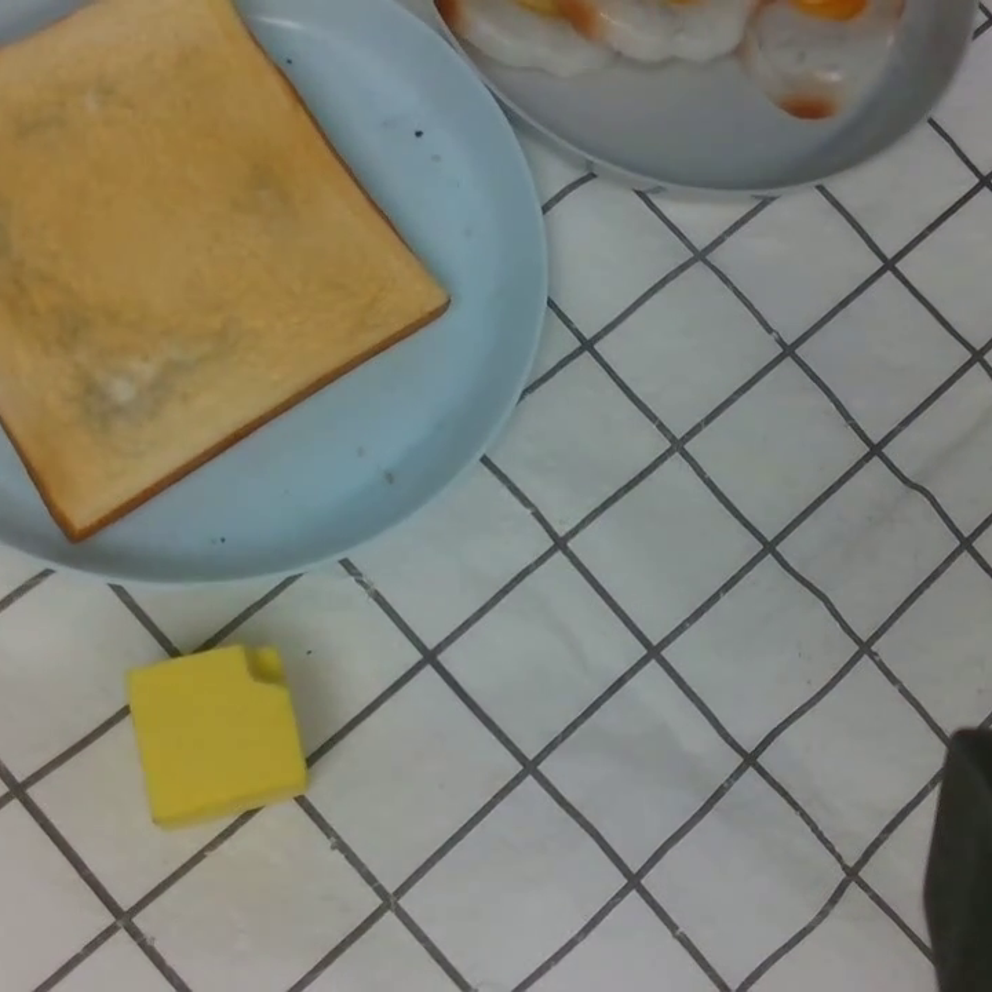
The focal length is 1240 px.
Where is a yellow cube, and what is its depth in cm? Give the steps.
Pixel: (212, 718)
Opposite edges: (197, 655), (234, 813)
Span in the image = √((234 - 197)² + (813 - 655)²) = 162 px
Real span ≈ 3.7 cm
Distance from the camera = focal length · real span / span in the image = 1240 · 3.7 / 162 = 28.3 cm
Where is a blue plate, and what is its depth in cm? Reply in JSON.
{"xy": [347, 463], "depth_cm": 34.1}
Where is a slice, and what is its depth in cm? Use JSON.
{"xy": [102, 201], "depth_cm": 32.0}
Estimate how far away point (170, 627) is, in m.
0.32
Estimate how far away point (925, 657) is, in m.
0.36
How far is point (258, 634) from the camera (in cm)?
32.6
